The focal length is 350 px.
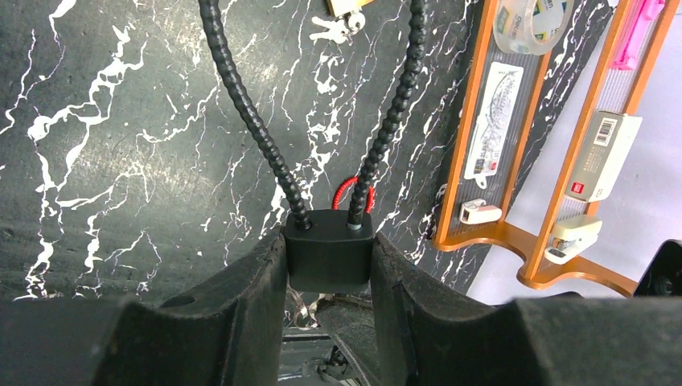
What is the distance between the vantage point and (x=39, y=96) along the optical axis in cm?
25.7

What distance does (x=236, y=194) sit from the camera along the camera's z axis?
0.375 m

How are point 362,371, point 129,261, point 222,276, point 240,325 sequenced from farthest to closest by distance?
point 129,261 > point 362,371 > point 222,276 > point 240,325

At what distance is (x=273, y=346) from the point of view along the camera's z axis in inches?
4.10

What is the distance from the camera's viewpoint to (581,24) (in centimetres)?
61.4

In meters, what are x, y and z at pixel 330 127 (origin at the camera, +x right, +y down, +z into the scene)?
(-0.004, -0.081, 0.408)

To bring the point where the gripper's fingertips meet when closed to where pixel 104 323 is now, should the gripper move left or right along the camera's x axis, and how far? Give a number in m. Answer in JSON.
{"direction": "left", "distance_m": 0.020}

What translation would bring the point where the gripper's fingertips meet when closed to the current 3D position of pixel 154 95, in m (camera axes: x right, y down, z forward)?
(-0.153, -0.105, 0.149)

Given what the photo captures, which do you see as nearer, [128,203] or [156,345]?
[156,345]

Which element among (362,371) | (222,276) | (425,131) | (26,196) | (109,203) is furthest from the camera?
(425,131)

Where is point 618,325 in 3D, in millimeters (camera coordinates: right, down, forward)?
(27, 12, 32)

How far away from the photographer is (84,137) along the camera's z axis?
281 millimetres

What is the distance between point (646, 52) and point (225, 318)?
0.603m

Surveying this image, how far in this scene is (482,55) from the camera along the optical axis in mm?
471

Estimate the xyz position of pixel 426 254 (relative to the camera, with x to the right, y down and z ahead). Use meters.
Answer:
(0.162, 0.103, 0.614)

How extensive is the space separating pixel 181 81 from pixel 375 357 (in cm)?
27.6

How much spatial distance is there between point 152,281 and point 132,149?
14.1 centimetres

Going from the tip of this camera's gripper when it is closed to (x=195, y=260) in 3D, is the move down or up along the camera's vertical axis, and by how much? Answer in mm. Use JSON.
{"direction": "down", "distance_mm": 53}

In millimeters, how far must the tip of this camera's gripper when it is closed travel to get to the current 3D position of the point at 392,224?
396

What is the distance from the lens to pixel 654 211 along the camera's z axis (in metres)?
0.593

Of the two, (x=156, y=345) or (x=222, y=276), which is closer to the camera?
(x=156, y=345)

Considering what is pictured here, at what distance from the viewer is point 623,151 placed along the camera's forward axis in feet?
1.429

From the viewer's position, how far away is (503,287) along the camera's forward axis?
2.444ft

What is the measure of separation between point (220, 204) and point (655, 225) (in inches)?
27.80

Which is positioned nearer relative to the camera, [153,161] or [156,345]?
[156,345]

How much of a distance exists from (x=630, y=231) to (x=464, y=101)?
409mm

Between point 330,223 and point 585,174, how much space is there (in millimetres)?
446
